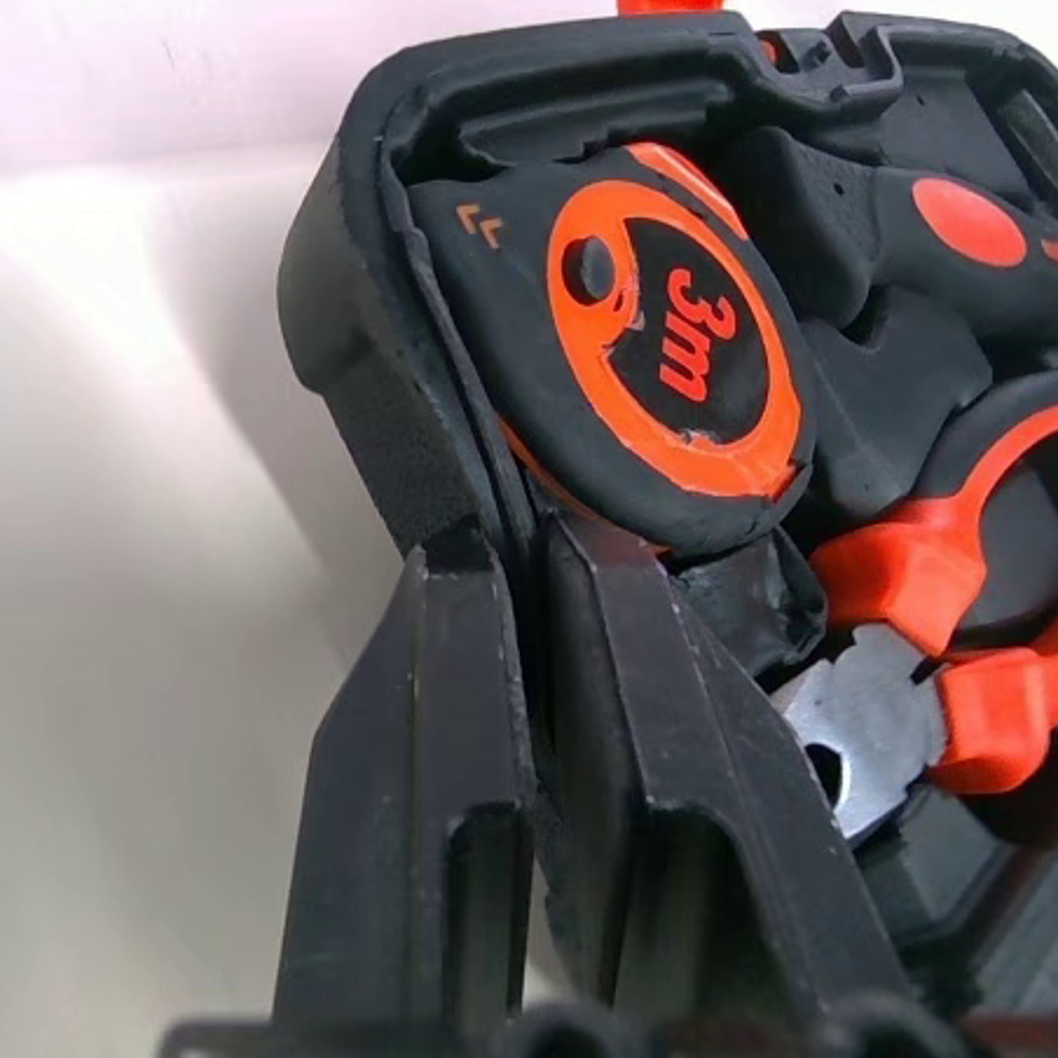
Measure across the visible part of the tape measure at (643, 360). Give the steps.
Real size ≈ 5.2 cm
Opposite edges: (551, 164), (730, 546)
Apparent size = √((730 - 551)² + (546 - 164)²) = 422 px
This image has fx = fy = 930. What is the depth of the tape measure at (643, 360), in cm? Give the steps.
Depth = focal length · real size / apparent size = 930 · 5.2 / 422 = 11.5 cm
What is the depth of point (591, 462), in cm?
10.0
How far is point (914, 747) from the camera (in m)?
0.117
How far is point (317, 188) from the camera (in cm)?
10.7
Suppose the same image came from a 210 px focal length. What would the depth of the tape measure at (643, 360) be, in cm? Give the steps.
Depth = focal length · real size / apparent size = 210 · 5.2 / 422 = 2.6 cm
